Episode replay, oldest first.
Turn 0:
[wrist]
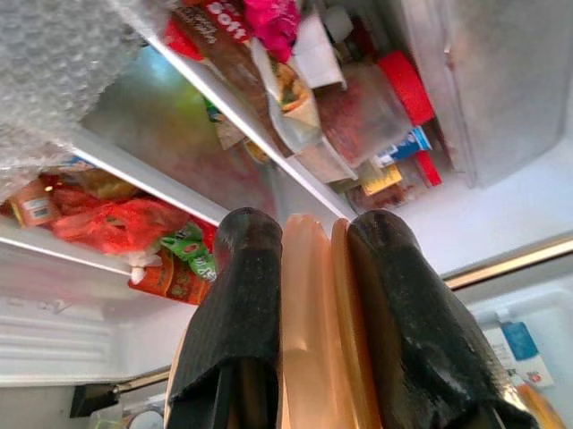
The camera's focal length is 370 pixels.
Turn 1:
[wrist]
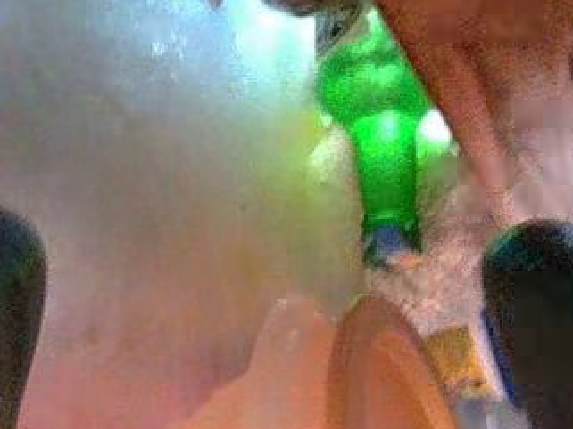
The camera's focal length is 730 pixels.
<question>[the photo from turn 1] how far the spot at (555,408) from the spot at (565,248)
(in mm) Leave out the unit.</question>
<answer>20</answer>
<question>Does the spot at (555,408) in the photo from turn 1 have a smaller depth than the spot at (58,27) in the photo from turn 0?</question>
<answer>yes</answer>
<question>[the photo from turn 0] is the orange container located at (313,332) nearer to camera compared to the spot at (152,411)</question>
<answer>yes</answer>
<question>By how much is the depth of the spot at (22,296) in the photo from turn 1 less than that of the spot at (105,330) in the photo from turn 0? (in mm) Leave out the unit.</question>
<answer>765</answer>
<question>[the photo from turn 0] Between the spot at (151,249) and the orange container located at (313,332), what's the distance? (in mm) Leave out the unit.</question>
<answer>585</answer>
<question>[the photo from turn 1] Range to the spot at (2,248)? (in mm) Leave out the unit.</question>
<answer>83</answer>
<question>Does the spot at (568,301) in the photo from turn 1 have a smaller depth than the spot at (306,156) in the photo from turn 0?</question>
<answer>yes</answer>
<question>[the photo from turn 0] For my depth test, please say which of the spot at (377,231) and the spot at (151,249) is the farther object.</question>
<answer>spot at (151,249)</answer>
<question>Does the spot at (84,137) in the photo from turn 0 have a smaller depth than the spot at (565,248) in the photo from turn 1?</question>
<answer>no</answer>
